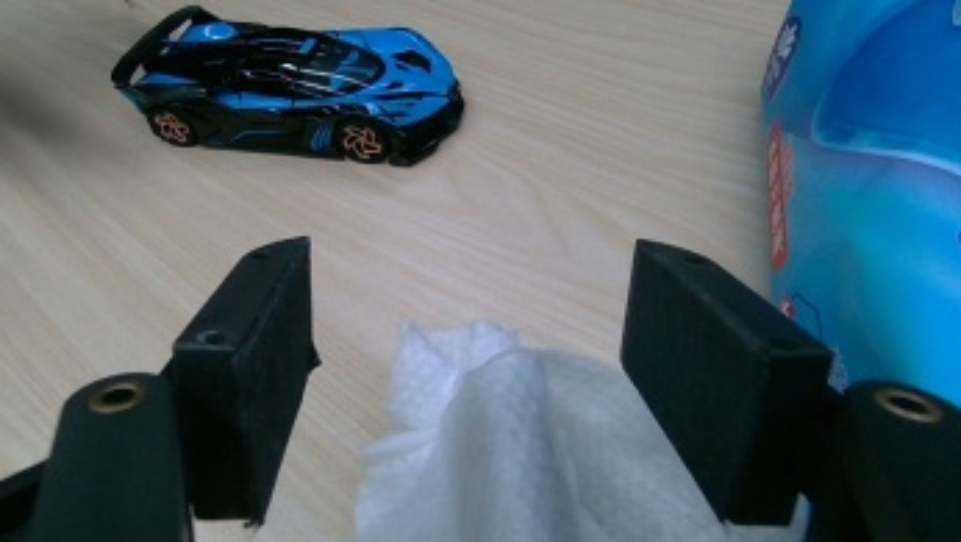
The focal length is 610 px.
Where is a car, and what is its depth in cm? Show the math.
Location: (245, 87)
Endpoints: (112, 69), (461, 100)
Apparent size = √((461 − 112)² + (100 − 69)²) = 350 px
Actual size ≈ 15.5 cm
Depth = focal length × actual size ÷ apparent size = 610 × 15.5 ÷ 350 = 27.0 cm
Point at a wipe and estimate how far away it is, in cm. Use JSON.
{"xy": [590, 479], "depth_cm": 14.7}
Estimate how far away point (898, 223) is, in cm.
12.2
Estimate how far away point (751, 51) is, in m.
0.272
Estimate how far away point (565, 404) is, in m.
0.162
